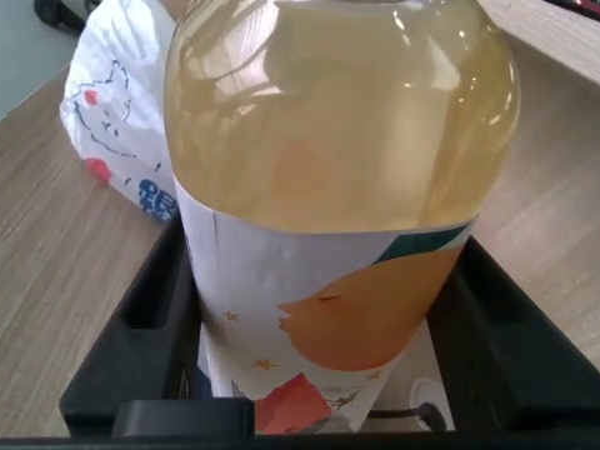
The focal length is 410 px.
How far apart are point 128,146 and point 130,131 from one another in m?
0.01

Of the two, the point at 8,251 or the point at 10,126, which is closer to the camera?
the point at 8,251

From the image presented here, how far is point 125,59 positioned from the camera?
0.925 ft

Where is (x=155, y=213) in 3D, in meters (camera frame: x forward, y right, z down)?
(0.288, -0.105, -0.009)

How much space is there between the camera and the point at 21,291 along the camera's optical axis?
0.21 meters

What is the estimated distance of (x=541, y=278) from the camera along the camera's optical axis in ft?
1.14

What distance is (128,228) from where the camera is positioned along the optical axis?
0.936ft

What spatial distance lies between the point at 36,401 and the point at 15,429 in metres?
0.01

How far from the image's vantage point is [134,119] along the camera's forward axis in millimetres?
262

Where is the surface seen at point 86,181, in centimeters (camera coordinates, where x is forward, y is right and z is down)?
(29.4, -16.0, -3.2)

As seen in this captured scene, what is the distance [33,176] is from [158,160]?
0.305ft

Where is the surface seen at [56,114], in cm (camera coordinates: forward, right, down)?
(33.0, -20.6, -9.4)

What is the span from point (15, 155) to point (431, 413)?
35.9cm

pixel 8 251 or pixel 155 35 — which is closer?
pixel 8 251

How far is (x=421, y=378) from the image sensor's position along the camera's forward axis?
0.35 m

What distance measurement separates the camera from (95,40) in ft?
1.03

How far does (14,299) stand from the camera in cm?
20.3

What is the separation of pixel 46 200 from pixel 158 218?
76 millimetres

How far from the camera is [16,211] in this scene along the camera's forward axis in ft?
0.79

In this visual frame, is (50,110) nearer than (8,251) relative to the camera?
No

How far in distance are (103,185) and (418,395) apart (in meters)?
0.30
